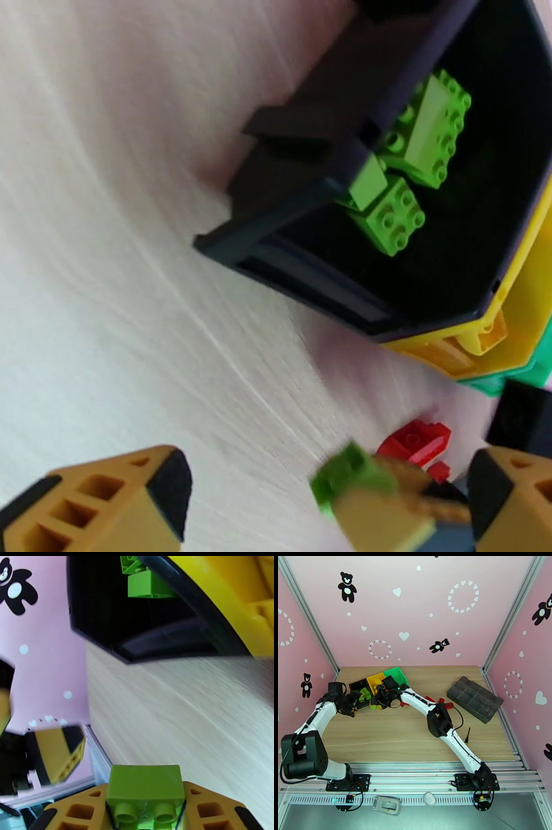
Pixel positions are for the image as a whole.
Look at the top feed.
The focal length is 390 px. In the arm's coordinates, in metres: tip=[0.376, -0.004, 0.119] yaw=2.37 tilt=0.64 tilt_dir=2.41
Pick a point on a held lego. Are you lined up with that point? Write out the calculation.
Held lego: pixel (350, 470)
Going straight down, the gripper lands at: (187, 302)
Error right in the image ≈ 0.030 m
Error up in the image ≈ -0.053 m
Image right, in the arm's axes = (cos(yaw), sin(yaw)) = (cos(2.37), sin(2.37)) = (-0.717, 0.697)
Image up, in the arm's axes = (-sin(yaw), cos(yaw)) = (-0.697, -0.717)
Move = error right × image right + error up × image up = 0.030 × (-0.717, 0.697) + (-0.053) × (-0.697, -0.717) = (0.015, 0.059) m
Target = tip + move = (0.376, -0.004) + (0.015, 0.059) = (0.391, 0.055) m
Distance to move = √(0.015² + 0.059²) = 0.061 m
Lined up (within 0.02 m)? 0.061 ≥ 0.02, so no
